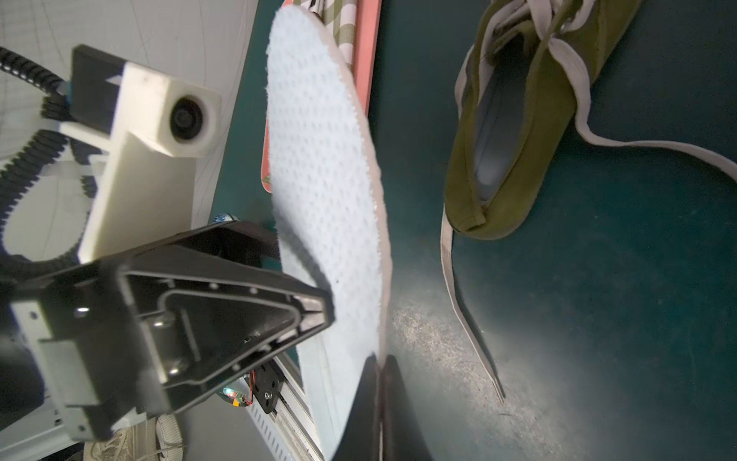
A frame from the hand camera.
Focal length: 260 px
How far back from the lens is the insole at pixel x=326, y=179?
Approximately 94 mm.
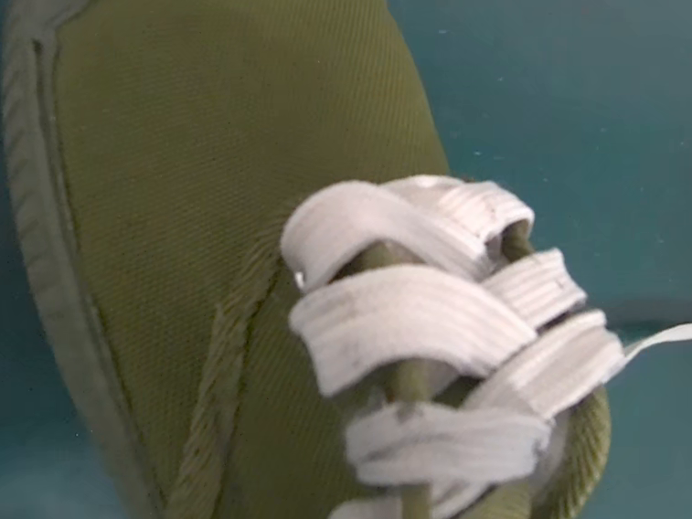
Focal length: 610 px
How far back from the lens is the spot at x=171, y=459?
Approximately 118 mm.
